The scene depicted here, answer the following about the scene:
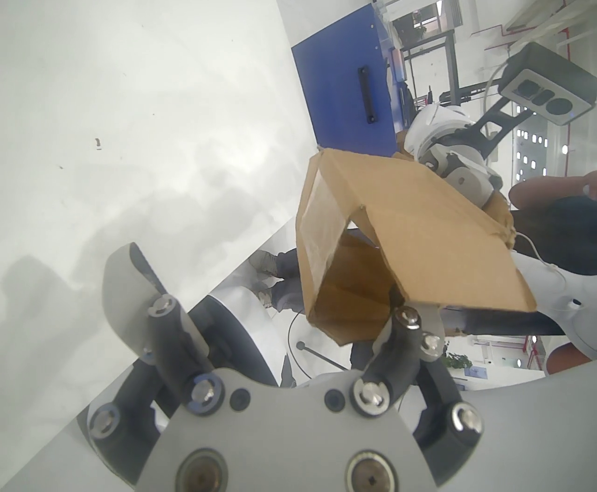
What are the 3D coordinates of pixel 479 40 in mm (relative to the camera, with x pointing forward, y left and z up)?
(4473, -4308, 4671)

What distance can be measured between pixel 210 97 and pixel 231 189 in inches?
5.56

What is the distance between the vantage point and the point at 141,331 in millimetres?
77

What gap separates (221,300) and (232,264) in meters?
0.434

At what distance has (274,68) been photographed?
18.77 inches

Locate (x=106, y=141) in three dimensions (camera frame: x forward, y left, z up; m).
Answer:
(0.219, 0.189, 0.107)

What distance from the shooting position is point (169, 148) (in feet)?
0.904

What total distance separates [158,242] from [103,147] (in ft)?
0.363

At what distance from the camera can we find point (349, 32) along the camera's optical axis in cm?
53.8

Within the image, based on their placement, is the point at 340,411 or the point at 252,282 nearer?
the point at 340,411

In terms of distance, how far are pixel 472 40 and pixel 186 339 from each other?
7726 millimetres

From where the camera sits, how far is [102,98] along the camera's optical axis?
21.6 centimetres

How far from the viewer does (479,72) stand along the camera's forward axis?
15.454ft

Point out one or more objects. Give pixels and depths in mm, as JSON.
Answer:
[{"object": "carton", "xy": [411, 234], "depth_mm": 87}, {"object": "blue cabinet", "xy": [344, 78], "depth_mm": 580}]

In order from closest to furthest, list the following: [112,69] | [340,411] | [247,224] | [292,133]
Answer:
[340,411]
[112,69]
[247,224]
[292,133]

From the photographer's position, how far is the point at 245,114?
39.4 cm

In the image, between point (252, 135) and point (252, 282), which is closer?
point (252, 135)

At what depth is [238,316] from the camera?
0.753 meters
